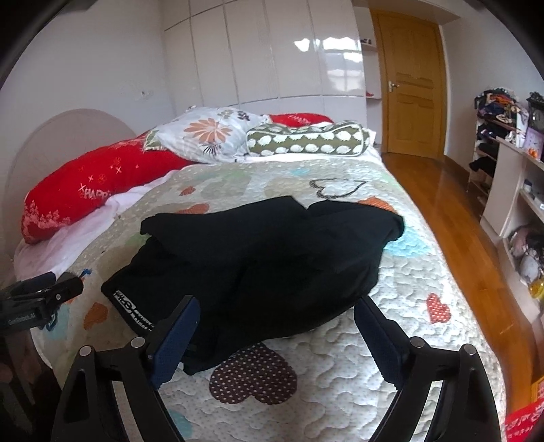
Q: how far away is the spot at pixel (266, 389) from the camera in this shot
A: 14.8 cm
Q: how far away is the spot at pixel (403, 130) from the camera in this shot
A: 203.6 cm
Q: how far away is the spot at pixel (377, 317) from the camera in this shot
A: 8.5 cm
Q: how far away is the spot at pixel (105, 231) from the camera in this shot
A: 43.6 cm
Q: how far away is the spot at pixel (198, 140) from the camera in this shot
A: 66.1 cm
